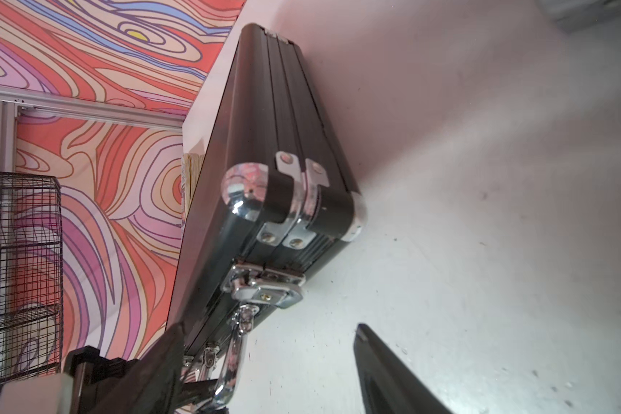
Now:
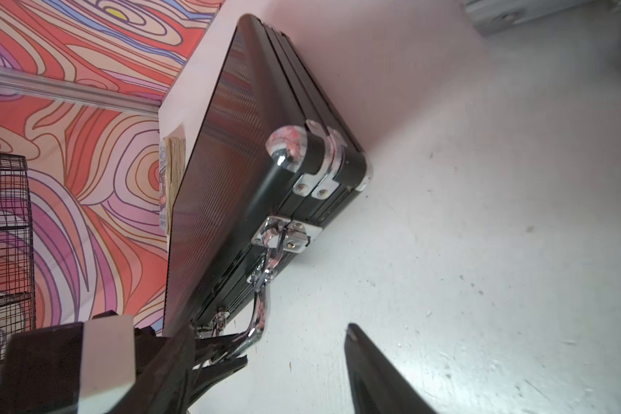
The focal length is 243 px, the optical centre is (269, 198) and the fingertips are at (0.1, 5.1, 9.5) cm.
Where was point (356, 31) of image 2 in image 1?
[378, 33]
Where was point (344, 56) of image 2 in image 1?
[363, 65]
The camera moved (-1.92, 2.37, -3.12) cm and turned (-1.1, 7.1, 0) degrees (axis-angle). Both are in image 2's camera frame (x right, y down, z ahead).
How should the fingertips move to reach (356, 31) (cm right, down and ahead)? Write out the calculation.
In image 1: (378, 33)
Lens distortion: small
Corrected for the turn = (378, 33) rotated by (1.1, -7.1, 0) degrees = (345, 34)
Disparity in x = 345 - 356 = -11 px
Pixels from centre = 345 - 269 = 76 px
Depth = (focal length × move right - pixels from centre × move ahead) / disparity = (243 × (-1.92) - 76 × (-3.12)) / (-11) = (-466.56 - (-237.12)) / (-11) = -229.44 / (-11) = 20.9 cm
Right of the camera ≈ 7.5 cm
Down from the camera ≈ -13.4 cm
Offset = (right, down, depth) - fingertips = (7.5, -13.4, 20.9) - (0.1, 5.1, 9.5) = (7.4, -18.5, 11.4) cm
If I closed now, would that point be between the fingertips? no
